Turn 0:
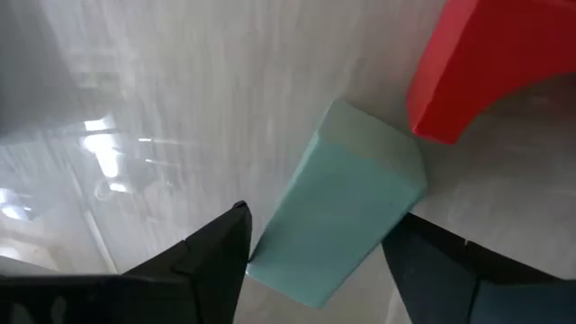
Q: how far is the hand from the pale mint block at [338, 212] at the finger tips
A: Approximately 1.3in
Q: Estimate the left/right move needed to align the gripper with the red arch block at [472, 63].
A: 0.9in to the right
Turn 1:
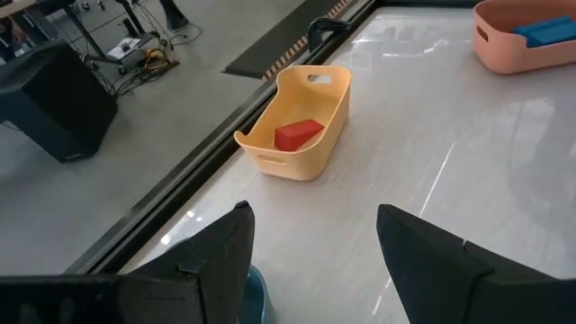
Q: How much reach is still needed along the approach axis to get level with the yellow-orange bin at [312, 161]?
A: Approximately 7.7in
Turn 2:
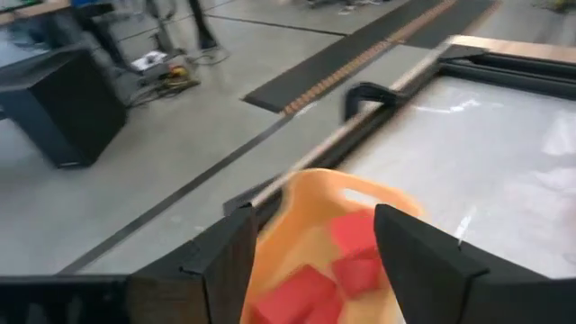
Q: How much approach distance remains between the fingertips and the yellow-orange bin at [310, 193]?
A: Approximately 5.2in
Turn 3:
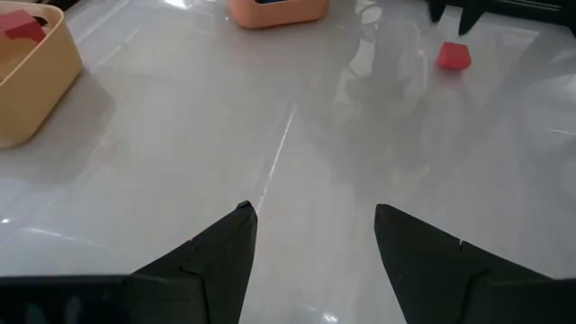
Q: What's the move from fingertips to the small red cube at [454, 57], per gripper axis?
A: 7.6in to the right / 2.3in up / 11.4in forward
